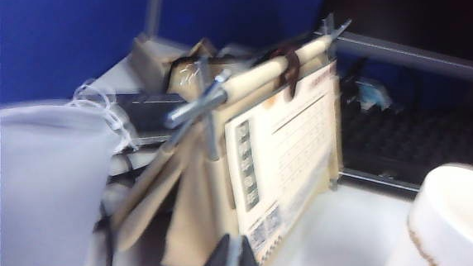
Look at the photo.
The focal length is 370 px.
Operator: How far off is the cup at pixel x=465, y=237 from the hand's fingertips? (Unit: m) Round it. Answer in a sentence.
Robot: The cup at pixel x=465, y=237 lies roughly 0.16 m from the fingertips.
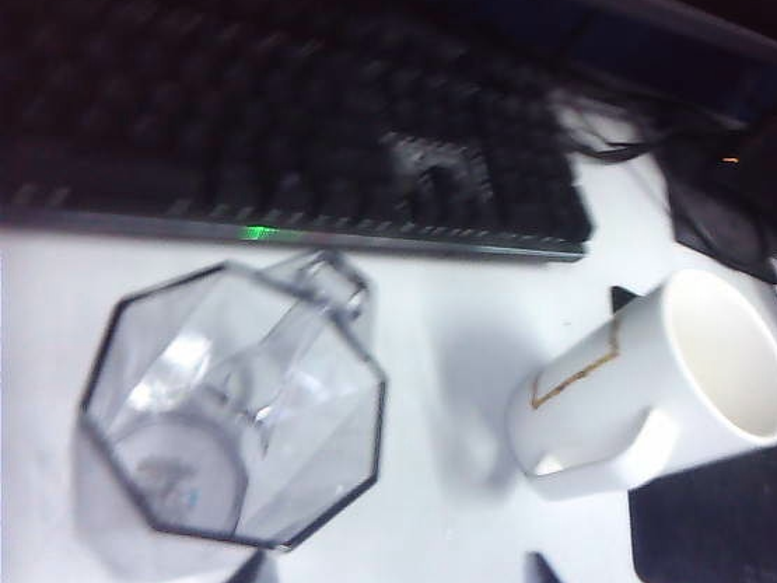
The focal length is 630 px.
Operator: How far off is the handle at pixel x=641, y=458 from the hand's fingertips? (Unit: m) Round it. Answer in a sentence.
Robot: The handle at pixel x=641, y=458 lies roughly 0.18 m from the fingertips.
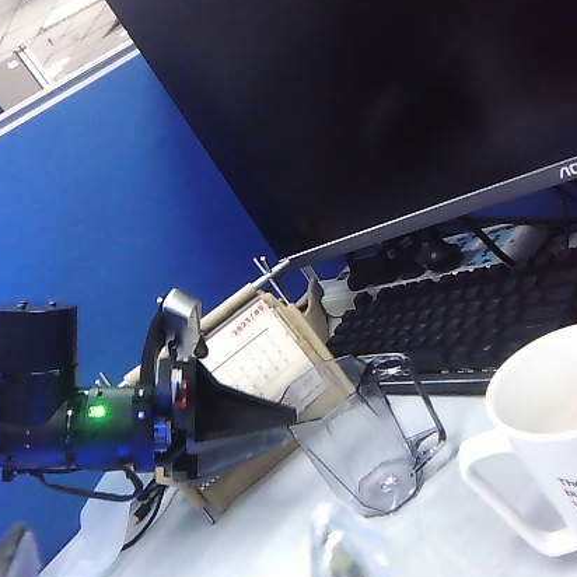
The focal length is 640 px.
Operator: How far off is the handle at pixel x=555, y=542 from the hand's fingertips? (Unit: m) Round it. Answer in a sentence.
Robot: The handle at pixel x=555, y=542 lies roughly 0.34 m from the fingertips.
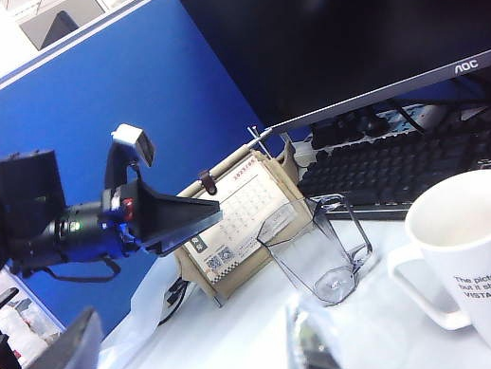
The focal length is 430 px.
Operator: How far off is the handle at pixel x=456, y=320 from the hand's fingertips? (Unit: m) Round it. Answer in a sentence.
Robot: The handle at pixel x=456, y=320 lies roughly 0.34 m from the fingertips.
